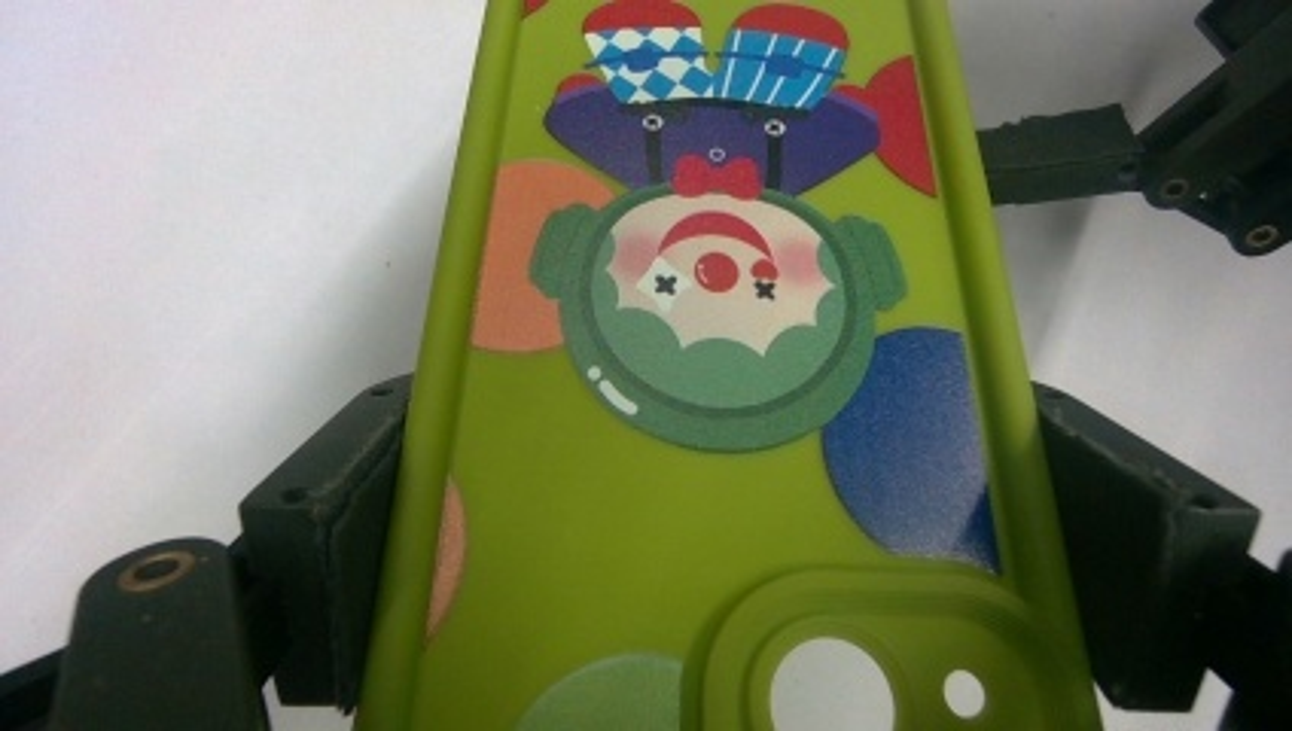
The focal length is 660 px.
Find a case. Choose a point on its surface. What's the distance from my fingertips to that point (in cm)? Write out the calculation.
Where the fingertips would meet: pixel (702, 409), depth ≈ 11.4 cm
Case: pixel (702, 458), depth ≈ 7.3 cm
Ahead = object depth - fingertip depth = 7.3 - 11.4 = -4.1 cm
Right of the fingertips ≈ -0.3 cm
Down from the fingertips ≈ 0.3 cm
Distance = √(ahead² + right² + down²) = √((-4.1)² + (-0.3)² + 0.3²) = 4.1 cm
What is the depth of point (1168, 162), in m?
0.135
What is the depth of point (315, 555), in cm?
6.0
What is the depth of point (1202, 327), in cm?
18.8
